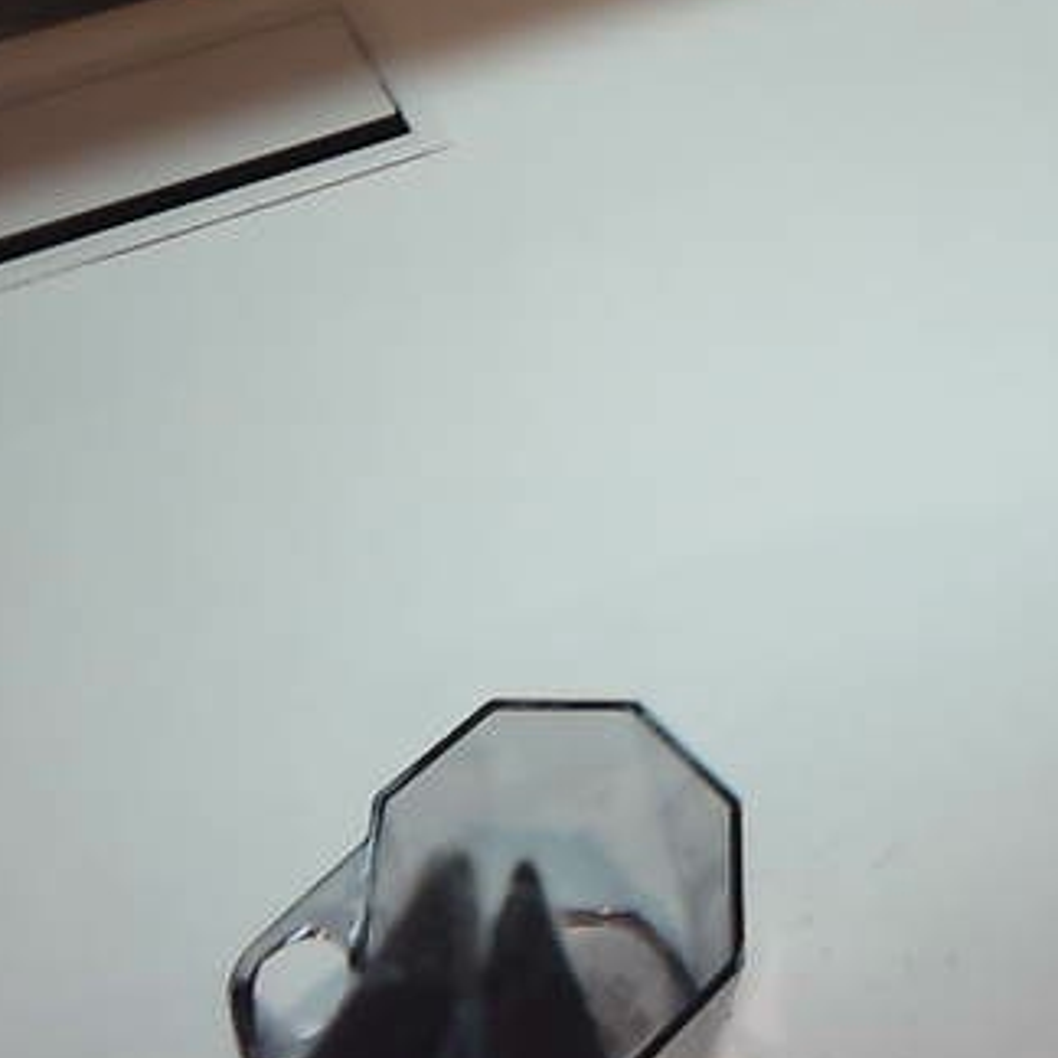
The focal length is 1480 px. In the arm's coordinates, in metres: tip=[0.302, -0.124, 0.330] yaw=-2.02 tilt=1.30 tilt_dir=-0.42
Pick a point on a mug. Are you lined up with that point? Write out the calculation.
Mug: pixel (586, 791)
Spot straight below the gripper: below the picture
Gap right in the picture ≈ -0.021 m
Gap up in the picture ≈ 0.128 m
Picture right, in the arm's axes = (cos(yaw), sin(yaw)) = (cos(-2.02), sin(-2.02)) = (-0.434, -0.901)
Picture up, in the arm's axes = (-sin(yaw), cos(yaw)) = (0.901, -0.434)
Move = gap right × picture right + gap up × picture up = -0.021 × (-0.434, -0.901) + 0.128 × (0.901, -0.434) = (0.124, -0.037) m
New position = tip + move = (0.302, -0.124) + (0.124, -0.037) = (0.426, -0.161) m
Length of the move = √(0.124² + (-0.037)²) = 0.129 m
Lined up (within 0.02 m)? 0.129 ≥ 0.02, so no
